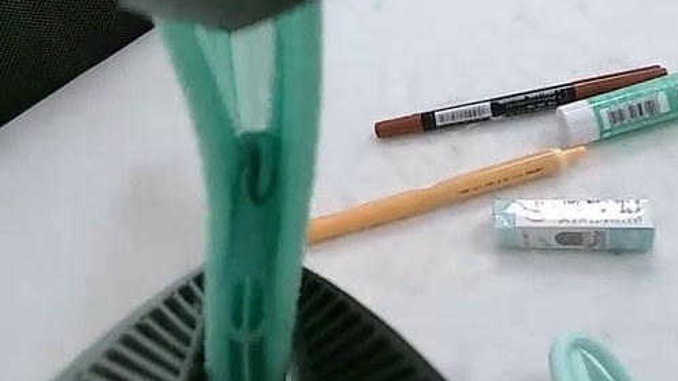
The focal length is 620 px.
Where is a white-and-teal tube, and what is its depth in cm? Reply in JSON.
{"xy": [636, 105], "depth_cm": 27.3}
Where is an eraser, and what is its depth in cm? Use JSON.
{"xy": [572, 223], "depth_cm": 25.0}
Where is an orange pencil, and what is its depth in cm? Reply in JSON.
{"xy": [447, 190], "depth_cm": 29.0}
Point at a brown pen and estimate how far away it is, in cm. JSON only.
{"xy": [524, 103], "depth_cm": 30.6}
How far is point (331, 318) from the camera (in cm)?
10.6
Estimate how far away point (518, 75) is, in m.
0.332
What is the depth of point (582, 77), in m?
0.313
